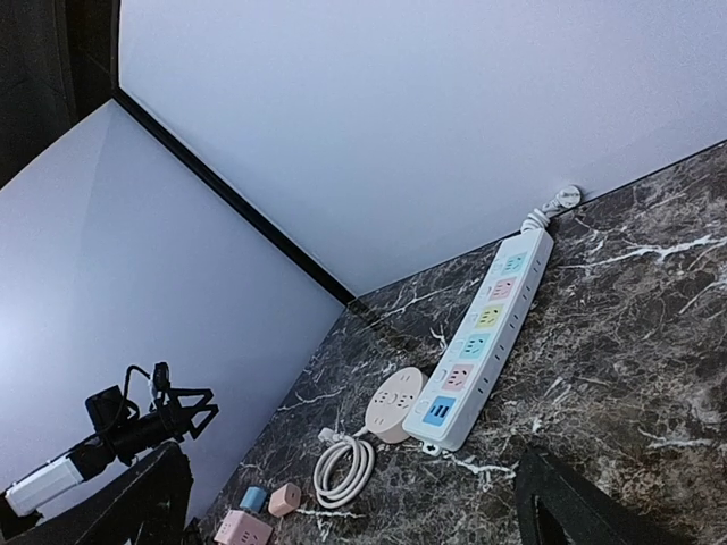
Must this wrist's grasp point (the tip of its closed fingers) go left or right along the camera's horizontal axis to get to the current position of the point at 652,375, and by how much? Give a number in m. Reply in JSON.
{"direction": "right", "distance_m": 0.232}

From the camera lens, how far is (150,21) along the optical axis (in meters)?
0.670

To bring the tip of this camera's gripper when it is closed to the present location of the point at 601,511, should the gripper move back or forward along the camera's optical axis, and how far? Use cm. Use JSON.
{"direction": "back", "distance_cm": 3.7}

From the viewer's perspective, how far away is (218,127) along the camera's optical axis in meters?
0.845

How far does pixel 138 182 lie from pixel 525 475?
1.079 m

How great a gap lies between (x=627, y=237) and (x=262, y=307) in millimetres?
850

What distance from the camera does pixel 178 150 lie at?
0.975 m

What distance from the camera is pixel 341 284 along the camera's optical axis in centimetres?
108.6

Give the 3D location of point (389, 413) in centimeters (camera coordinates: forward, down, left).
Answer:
(45.7, 17.2, -4.4)

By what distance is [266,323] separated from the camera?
0.992 meters

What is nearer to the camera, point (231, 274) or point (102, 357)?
point (102, 357)

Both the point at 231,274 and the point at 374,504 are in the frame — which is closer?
the point at 374,504

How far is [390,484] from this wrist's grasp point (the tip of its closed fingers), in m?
0.358

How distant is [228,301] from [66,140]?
2.170 ft

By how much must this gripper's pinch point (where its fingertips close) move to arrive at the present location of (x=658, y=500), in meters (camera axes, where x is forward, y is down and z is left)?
(0.072, 0.092, -0.194)

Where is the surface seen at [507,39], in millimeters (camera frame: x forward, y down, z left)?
(396, -290, -191)

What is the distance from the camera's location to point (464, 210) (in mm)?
648

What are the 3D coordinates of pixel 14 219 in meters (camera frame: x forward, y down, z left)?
(0.721, -0.137, 0.858)

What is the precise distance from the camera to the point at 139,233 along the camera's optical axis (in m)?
0.890

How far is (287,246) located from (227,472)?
614 millimetres

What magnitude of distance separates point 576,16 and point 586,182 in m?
0.233

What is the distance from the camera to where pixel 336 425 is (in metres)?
0.603

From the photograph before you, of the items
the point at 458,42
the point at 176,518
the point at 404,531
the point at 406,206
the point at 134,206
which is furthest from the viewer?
the point at 134,206

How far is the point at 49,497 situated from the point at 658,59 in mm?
1089

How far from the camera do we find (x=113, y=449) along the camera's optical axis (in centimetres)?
53.2

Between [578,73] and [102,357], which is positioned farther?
[102,357]

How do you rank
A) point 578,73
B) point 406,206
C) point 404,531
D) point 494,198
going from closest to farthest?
point 404,531 < point 578,73 < point 494,198 < point 406,206
